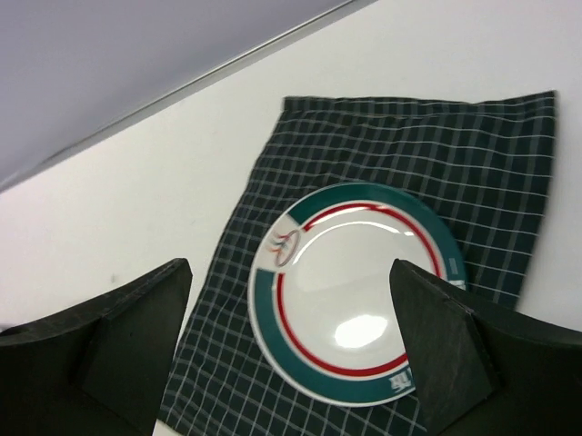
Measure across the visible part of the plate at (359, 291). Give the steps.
Physical size ~ 20.1 cm
Opposite edges: (299, 390), (401, 191)
Size in pixels = sqrt((401 - 299)**2 + (390 - 191)**2) = 224 px
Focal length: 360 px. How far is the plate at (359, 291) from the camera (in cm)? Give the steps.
Distance from the camera = focal length * physical size / size in pixels = 360 * 20.1 / 224 = 32.3 cm
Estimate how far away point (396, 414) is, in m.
0.284
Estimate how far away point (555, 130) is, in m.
0.307
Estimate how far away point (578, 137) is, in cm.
30.3
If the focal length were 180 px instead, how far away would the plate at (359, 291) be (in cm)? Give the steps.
Distance from the camera = focal length * physical size / size in pixels = 180 * 20.1 / 224 = 16.2 cm
